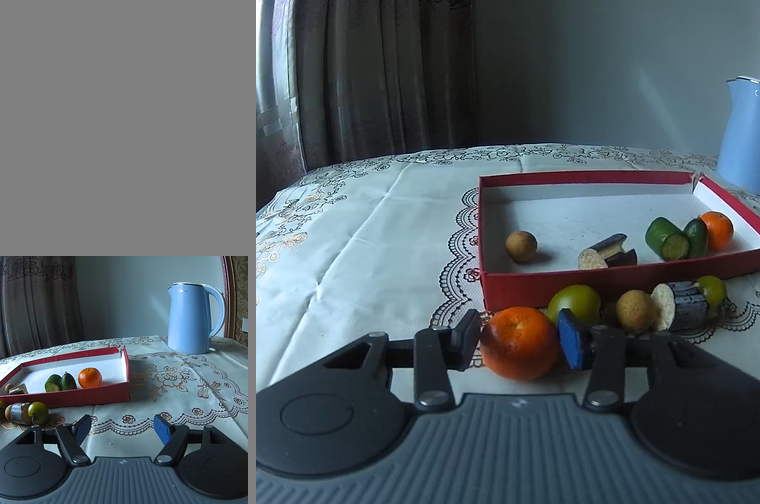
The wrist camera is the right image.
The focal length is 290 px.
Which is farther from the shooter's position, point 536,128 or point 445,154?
point 536,128

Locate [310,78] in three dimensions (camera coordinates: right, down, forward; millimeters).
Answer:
(-475, -403, 469)

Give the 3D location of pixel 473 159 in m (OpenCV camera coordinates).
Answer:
(-0.063, -0.166, 0.501)

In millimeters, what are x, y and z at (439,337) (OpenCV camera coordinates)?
(-25, 31, 100)

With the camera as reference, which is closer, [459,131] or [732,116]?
[732,116]

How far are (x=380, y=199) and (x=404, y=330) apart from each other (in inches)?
9.73

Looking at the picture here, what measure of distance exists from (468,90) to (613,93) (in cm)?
61.4

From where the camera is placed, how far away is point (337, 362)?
0.08 meters

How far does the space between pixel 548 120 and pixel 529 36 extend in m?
0.38

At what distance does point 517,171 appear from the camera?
0.43m

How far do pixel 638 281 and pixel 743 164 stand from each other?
461 millimetres

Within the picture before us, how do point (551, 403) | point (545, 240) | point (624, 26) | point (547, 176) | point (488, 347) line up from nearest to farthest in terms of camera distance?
point (551, 403)
point (488, 347)
point (545, 240)
point (547, 176)
point (624, 26)

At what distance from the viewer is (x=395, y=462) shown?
4.0 centimetres

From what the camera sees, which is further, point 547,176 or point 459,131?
point 459,131

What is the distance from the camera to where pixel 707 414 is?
0.04 meters

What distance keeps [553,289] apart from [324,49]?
759mm

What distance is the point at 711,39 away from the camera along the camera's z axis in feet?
2.07

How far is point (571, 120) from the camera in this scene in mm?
1071

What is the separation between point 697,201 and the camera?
342mm

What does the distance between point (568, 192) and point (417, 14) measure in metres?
0.84

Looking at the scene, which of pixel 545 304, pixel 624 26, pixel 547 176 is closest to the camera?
pixel 545 304

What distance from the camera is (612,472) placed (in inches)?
1.49

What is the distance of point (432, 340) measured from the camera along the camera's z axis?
0.09 metres
